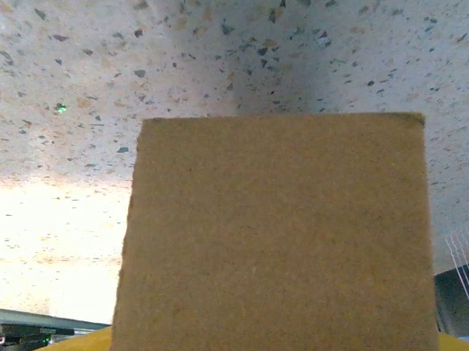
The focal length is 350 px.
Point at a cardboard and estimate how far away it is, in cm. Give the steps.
Position in the image: (274, 291)
Opposite edges: (121, 266), (430, 265)
Apparent span = √((430 − 121)² + (266 − 265)²) = 309 px
Real span ≈ 4.8 cm
Depth = focal length × real span ÷ apparent span = 350 × 4.8 ÷ 309 = 5.4 cm
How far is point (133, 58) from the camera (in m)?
0.086
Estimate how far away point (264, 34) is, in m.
0.086
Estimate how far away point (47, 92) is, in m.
0.092
